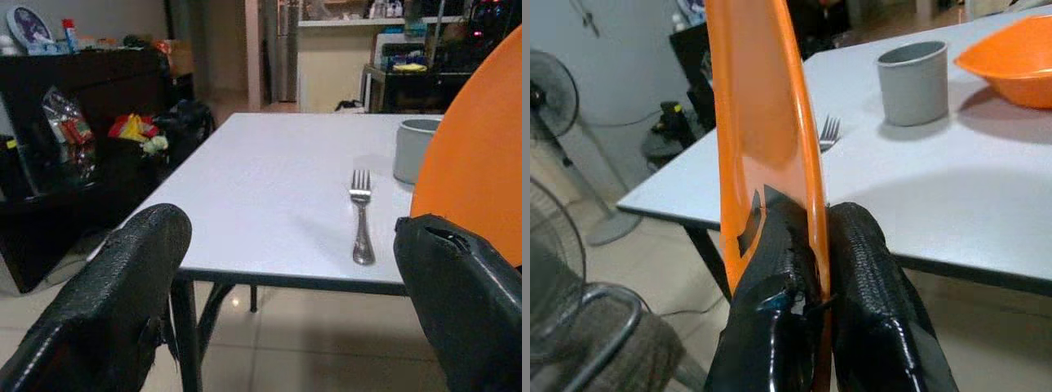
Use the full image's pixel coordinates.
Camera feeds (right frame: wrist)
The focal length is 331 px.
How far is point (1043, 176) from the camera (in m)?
0.28
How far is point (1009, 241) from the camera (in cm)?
24.5
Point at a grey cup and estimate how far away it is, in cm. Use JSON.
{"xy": [913, 81], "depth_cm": 39.0}
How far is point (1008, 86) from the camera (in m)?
0.36
